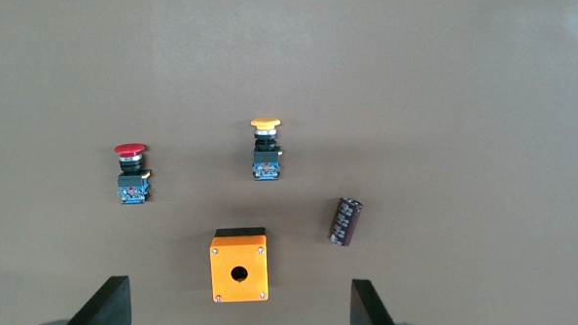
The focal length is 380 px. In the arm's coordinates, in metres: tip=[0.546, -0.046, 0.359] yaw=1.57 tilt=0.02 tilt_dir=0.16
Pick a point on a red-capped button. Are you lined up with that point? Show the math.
Red-capped button: pixel (126, 150)
Spot straight below the gripper: (257, 161)
Offset right in the image ≈ -0.168 m
Offset up in the image ≈ 0.019 m
Image right, in the arm's axes = (cos(yaw), sin(yaw)) = (cos(1.57), sin(1.57)) = (0.001, 1.000)
Image up, in the arm's axes = (-sin(yaw), cos(yaw)) = (-1.000, 0.001)
Move = offset right · image right + offset up · image up = -0.168 · (0.001, 1.000) + 0.019 · (-1.000, 0.001) = (-0.019, -0.168) m
Goal = tip + move = (0.546, -0.046) + (-0.019, -0.168) = (0.527, -0.214) m
Length of the move = √((-0.019)² + (-0.168)²) = 0.169 m
Lined up (within 0.02 m)? 0.169 ≥ 0.02, so no
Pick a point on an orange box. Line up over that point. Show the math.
Orange box: pixel (239, 276)
Spot straight below the gripper: (257, 161)
Offset right in the image ≈ -0.026 m
Offset up in the image ≈ -0.151 m
Image right, in the arm's axes = (cos(yaw), sin(yaw)) = (cos(1.57), sin(1.57)) = (0.001, 1.000)
Image up, in the arm's axes = (-sin(yaw), cos(yaw)) = (-1.000, 0.001)
Move = offset right · image right + offset up · image up = -0.026 · (0.001, 1.000) + (-0.151) · (-1.000, 0.001) = (0.151, -0.026) m
Goal = tip + move = (0.546, -0.046) + (0.151, -0.026) = (0.697, -0.072) m
Length of the move = √(0.151² + (-0.026)²) = 0.153 m
Lined up before moving (within 0.02 m)? 0.153 ≥ 0.02, so no
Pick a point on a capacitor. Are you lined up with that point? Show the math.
Capacitor: pixel (349, 208)
Spot straight below the gripper: (257, 161)
Offset right in the image ≈ 0.124 m
Offset up in the image ≈ -0.067 m
Image right, in the arm's axes = (cos(yaw), sin(yaw)) = (cos(1.57), sin(1.57)) = (0.001, 1.000)
Image up, in the arm's axes = (-sin(yaw), cos(yaw)) = (-1.000, 0.001)
Move = offset right · image right + offset up · image up = 0.124 · (0.001, 1.000) + (-0.067) · (-1.000, 0.001) = (0.067, 0.124) m
Goal = tip + move = (0.546, -0.046) + (0.067, 0.124) = (0.613, 0.078) m
Length of the move = √(0.067² + 0.124²) = 0.141 m
Lined up (within 0.02 m)? 0.141 ≥ 0.02, so no
